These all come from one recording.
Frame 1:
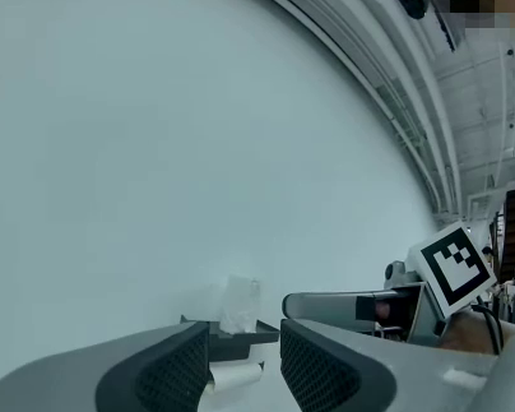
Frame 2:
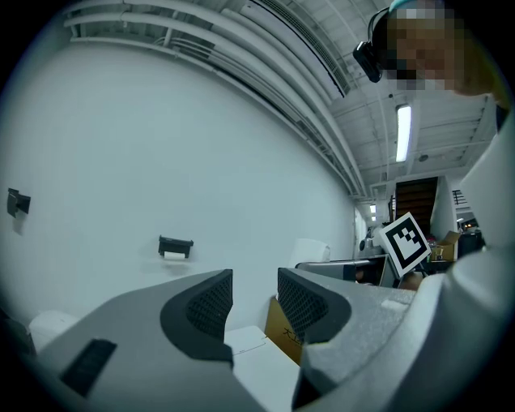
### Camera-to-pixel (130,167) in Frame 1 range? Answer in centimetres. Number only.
32.1

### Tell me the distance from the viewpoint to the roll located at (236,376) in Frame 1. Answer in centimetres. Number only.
25.1

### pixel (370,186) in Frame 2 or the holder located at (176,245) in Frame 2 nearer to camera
holder located at (176,245) in Frame 2

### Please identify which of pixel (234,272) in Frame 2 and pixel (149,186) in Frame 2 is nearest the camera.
pixel (149,186) in Frame 2

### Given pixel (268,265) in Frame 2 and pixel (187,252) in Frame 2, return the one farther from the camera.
pixel (268,265) in Frame 2

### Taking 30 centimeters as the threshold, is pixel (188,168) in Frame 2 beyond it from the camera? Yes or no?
yes

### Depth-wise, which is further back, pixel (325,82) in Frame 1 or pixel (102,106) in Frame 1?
pixel (325,82) in Frame 1

